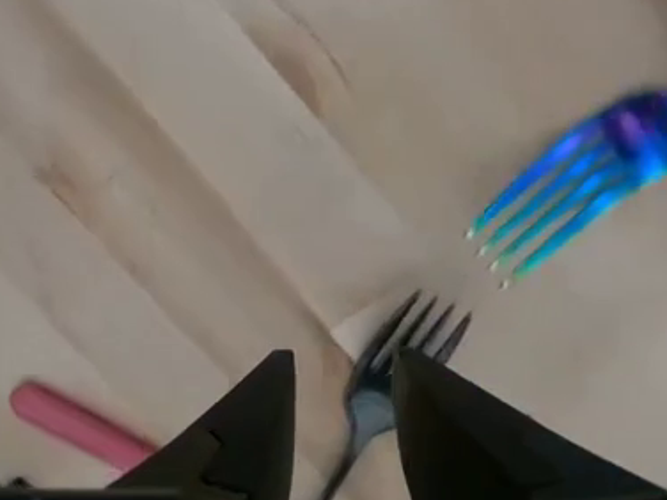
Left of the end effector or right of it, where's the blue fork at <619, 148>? right
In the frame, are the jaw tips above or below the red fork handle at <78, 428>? above
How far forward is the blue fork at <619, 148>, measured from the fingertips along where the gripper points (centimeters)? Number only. 6.1
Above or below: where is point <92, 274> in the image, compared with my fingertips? above
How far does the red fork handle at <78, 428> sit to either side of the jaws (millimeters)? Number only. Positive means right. -103
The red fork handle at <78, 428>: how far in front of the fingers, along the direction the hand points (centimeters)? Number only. 11.0
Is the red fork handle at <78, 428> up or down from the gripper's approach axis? down
